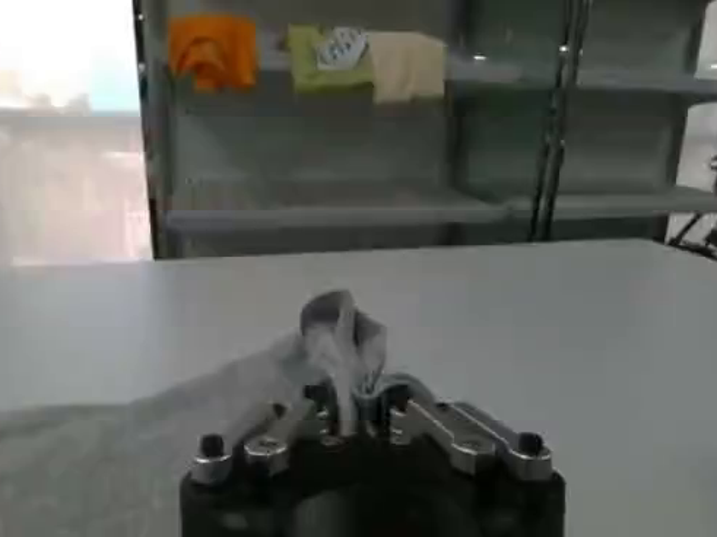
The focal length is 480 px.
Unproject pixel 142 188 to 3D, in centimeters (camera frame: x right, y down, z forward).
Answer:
(-73.3, -27.0, 157.6)

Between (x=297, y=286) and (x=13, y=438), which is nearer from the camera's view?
(x=13, y=438)

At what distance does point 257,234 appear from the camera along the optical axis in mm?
1496

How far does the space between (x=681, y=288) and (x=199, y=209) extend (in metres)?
0.948

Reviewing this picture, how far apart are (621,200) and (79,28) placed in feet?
5.867

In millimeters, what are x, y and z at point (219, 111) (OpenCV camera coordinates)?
(-407, -459, 1378)

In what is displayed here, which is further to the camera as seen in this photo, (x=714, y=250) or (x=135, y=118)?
(x=714, y=250)

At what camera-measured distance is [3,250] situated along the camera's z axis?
4.981 feet

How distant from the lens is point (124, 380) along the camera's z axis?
34.2 cm

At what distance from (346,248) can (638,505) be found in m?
1.357

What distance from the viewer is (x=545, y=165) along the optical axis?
4.101 ft

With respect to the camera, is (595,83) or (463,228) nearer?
(595,83)

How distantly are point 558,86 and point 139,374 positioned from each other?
1174mm

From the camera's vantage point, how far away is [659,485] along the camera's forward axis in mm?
295

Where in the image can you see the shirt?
(79, 453)

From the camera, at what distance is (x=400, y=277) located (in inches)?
23.07

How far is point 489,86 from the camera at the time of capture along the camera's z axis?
134.0 centimetres

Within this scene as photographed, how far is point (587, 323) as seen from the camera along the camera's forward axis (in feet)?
1.655
